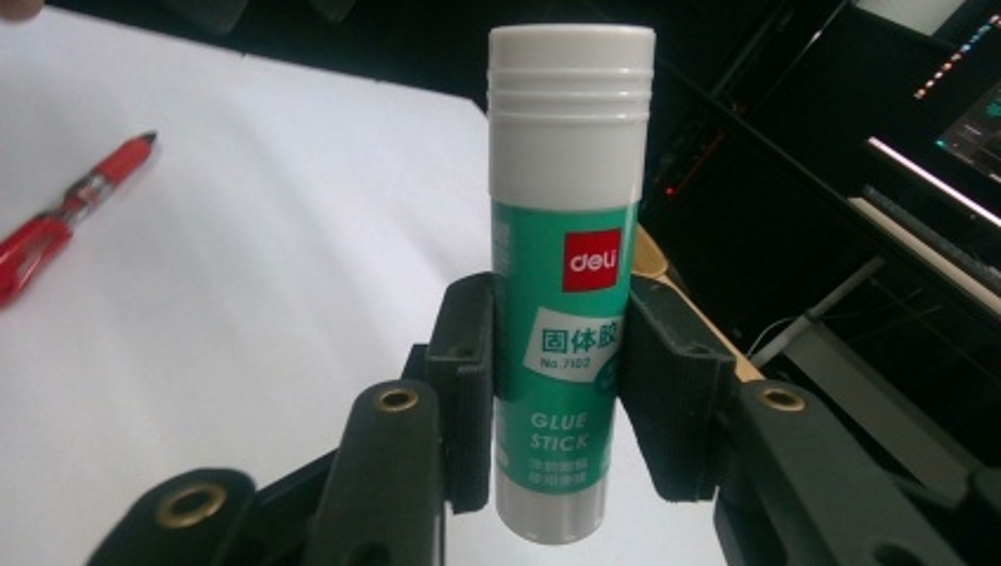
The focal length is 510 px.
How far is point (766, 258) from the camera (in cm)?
170.1
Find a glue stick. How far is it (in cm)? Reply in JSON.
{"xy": [572, 71], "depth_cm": 7.0}
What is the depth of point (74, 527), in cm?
14.9
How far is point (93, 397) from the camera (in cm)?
17.7
